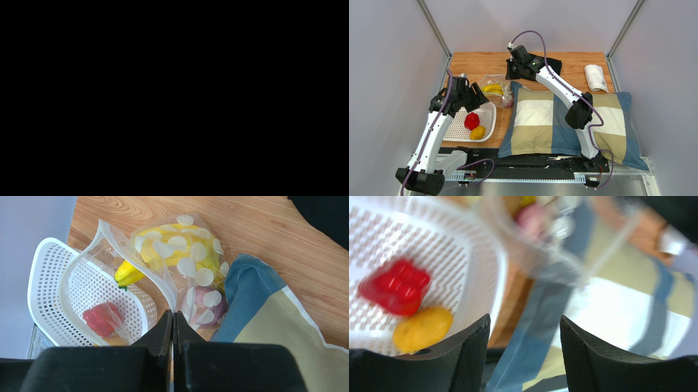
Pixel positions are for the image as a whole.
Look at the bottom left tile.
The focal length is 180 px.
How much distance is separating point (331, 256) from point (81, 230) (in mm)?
535

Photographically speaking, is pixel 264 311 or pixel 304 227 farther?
pixel 304 227

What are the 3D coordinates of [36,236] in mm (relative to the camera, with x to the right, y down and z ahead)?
(-378, -158, 484)

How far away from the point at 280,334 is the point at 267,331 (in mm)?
18

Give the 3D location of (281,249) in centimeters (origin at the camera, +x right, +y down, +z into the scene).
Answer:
(17.7, -7.0, 28.2)

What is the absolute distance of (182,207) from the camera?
0.344 m

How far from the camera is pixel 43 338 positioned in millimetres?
604

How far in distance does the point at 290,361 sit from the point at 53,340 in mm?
511

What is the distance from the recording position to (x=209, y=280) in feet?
0.854

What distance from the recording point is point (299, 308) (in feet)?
0.786

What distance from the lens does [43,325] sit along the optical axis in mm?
447

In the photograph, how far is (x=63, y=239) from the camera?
0.536 m

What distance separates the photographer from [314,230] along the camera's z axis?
26.1cm

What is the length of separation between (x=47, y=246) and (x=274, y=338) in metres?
0.512

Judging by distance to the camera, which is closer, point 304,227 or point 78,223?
point 304,227

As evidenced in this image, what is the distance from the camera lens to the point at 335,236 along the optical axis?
24.5cm

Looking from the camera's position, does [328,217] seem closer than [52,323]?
Yes
